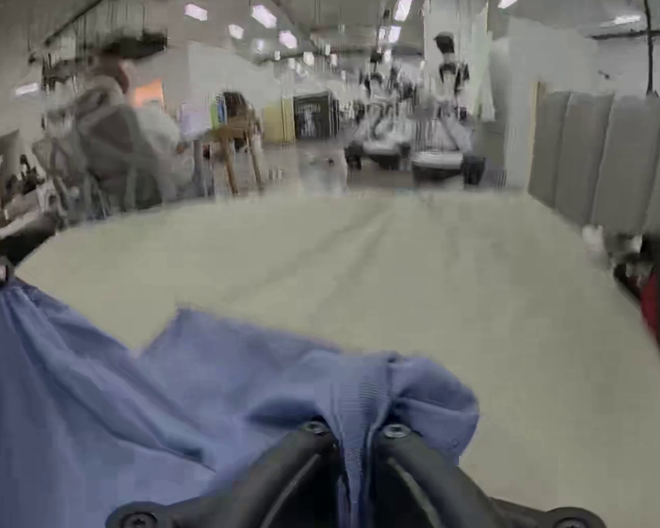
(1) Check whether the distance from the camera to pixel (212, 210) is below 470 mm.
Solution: no
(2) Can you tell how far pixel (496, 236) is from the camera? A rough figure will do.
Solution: 52 cm
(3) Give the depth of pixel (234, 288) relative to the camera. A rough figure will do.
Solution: 43 cm
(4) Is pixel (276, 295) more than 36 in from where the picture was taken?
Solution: no
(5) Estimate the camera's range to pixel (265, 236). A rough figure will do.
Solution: 62 cm
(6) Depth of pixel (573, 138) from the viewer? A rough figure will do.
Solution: 51 cm
